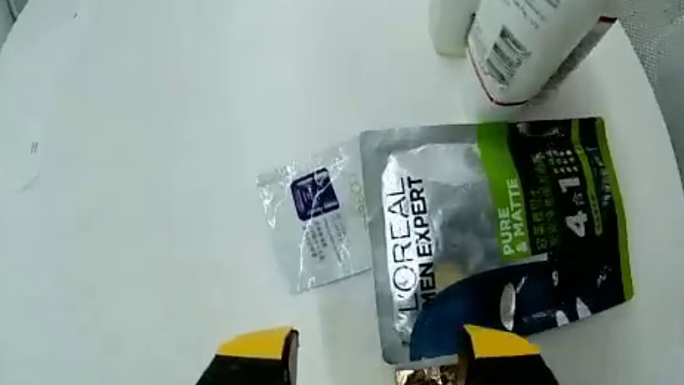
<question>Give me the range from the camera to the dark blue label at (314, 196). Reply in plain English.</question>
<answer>Somewhere near 15.8 cm.</answer>
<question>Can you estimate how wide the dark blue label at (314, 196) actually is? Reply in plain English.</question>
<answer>Looks like 2.0 cm.</answer>
